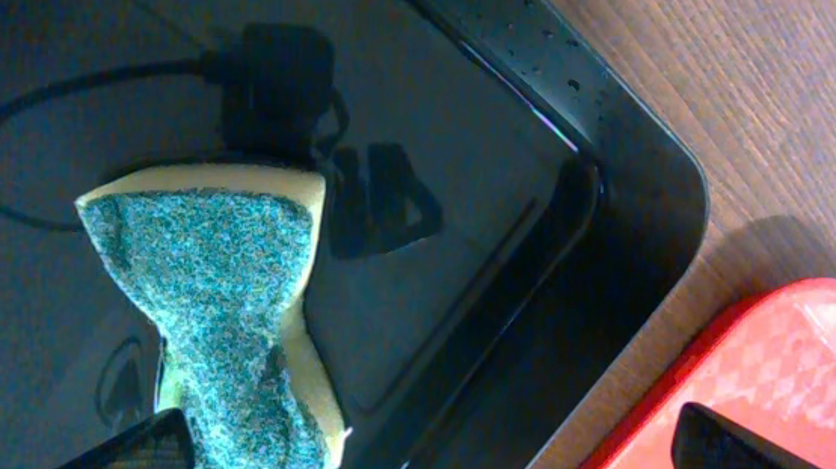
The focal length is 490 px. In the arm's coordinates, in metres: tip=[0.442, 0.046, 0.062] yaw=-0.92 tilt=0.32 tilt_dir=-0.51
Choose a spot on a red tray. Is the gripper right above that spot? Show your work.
Red tray: at (797, 382)
Going straight down, the gripper lands at: (370, 297)
Gap right in the image ≈ 0.212 m
Gap up in the image ≈ -0.071 m
Image right, in the arm's axes = (cos(yaw), sin(yaw)) = (cos(-0.92), sin(-0.92)) = (0.606, -0.796)
Image up, in the arm's axes = (-sin(yaw), cos(yaw)) = (0.796, 0.606)
Move = gap right × image right + gap up × image up = 0.212 × (0.606, -0.796) + (-0.071) × (0.796, 0.606) = (0.072, -0.212) m
New position = tip + move = (0.442, 0.046) + (0.072, -0.212) = (0.514, -0.166) m
Distance to move = √(0.072² + (-0.212)²) = 0.224 m
Lined up (within 0.02 m)? 0.224 ≥ 0.02, so no
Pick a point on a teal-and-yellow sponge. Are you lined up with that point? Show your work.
Teal-and-yellow sponge: at (224, 327)
Going straight down, the gripper lands at: (370, 297)
Gap right in the image ≈ -0.041 m
Gap up in the image ≈ 0.009 m, after correcting for the viewing angle (in raw pixels, the point is below the landing spot)
Image right, in the arm's axes = (cos(yaw), sin(yaw)) = (cos(-0.92), sin(-0.92)) = (0.606, -0.796)
Image up, in the arm's axes = (-sin(yaw), cos(yaw)) = (0.796, 0.606)
Move = gap right × image right + gap up × image up = -0.041 × (0.606, -0.796) + 0.009 × (0.796, 0.606) = (-0.018, 0.038) m
New position = tip + move = (0.442, 0.046) + (-0.018, 0.038) = (0.424, 0.084) m
Distance to move = √((-0.018)² + 0.038²) = 0.042 m
Lined up (within 0.02 m)? 0.042 ≥ 0.02, so no
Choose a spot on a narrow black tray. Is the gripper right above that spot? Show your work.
Narrow black tray: at (557, 168)
Going straight down, the gripper lands at: (370, 297)
Gap right in the image ≈ 0.062 m
Gap up in the image ≈ 0.039 m
Image right, in the arm's axes = (cos(yaw), sin(yaw)) = (cos(-0.92), sin(-0.92)) = (0.606, -0.796)
Image up, in the arm's axes = (-sin(yaw), cos(yaw)) = (0.796, 0.606)
Move = gap right × image right + gap up × image up = 0.062 × (0.606, -0.796) + 0.039 × (0.796, 0.606) = (0.069, -0.026) m
New position = tip + move = (0.442, 0.046) + (0.069, -0.026) = (0.511, 0.020) m
Distance to move = √(0.069² + (-0.026)²) = 0.074 m
Lined up (within 0.02 m)? 0.074 ≥ 0.02, so no
